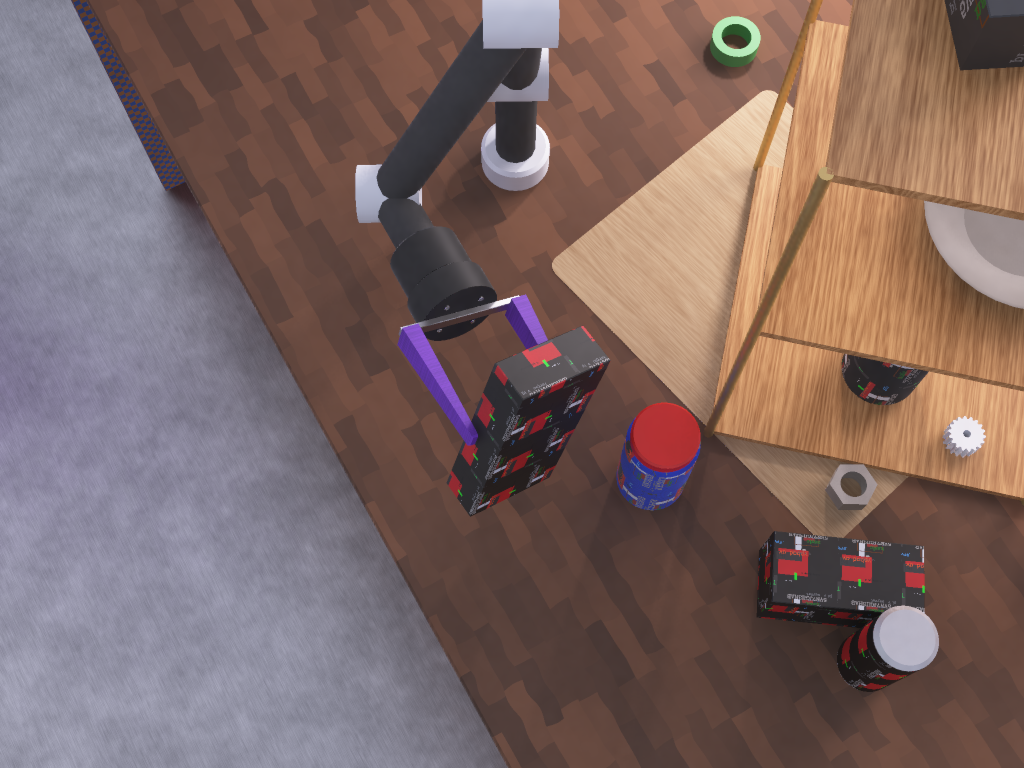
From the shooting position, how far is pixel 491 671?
118.4 cm

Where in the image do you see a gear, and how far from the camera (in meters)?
(963, 436), 1.235 meters

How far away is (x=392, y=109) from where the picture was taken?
4.559 feet

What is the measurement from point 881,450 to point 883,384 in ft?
0.237

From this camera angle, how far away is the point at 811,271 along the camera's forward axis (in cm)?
104.6

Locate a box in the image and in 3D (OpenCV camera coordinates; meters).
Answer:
[836,579], at (0.281, 0.169, 1.140)

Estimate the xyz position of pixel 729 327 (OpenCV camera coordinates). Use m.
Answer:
(0.214, -0.055, 1.294)

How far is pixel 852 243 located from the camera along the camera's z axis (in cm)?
105.4

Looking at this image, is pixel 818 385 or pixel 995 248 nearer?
pixel 995 248

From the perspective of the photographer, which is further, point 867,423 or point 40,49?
point 40,49

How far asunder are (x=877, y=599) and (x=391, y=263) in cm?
51.7

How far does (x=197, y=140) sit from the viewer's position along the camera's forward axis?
1.375 meters

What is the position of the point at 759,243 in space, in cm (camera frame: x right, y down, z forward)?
(24.9, -14.1, 132.6)

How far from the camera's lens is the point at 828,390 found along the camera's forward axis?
4.170ft

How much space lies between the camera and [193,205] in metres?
2.078

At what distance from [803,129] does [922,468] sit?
0.359 metres

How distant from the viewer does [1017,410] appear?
4.149ft

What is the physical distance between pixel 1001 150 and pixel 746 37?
65.6cm

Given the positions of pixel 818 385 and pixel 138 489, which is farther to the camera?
pixel 138 489
